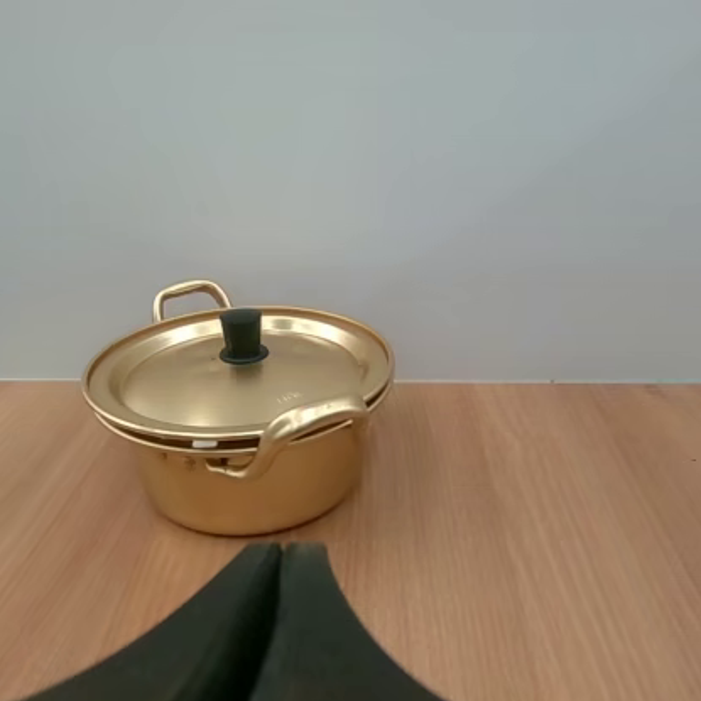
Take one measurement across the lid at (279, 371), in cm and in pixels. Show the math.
Actual span ≈ 16.6 cm
Opposite edges: (83, 380), (393, 366)
Span in pixels = √((393 − 83)² + (380 − 366)²) = 310 px
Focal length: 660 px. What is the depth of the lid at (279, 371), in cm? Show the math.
Distance from the camera = focal length × actual span / span in pixels = 660 × 16.6 / 310 = 35.3 cm
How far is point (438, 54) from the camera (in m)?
0.39
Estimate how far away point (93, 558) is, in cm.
34.0
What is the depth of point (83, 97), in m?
0.41
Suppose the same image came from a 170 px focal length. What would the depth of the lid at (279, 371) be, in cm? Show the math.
Distance from the camera = focal length × actual span / span in pixels = 170 × 16.6 / 310 = 9.1 cm
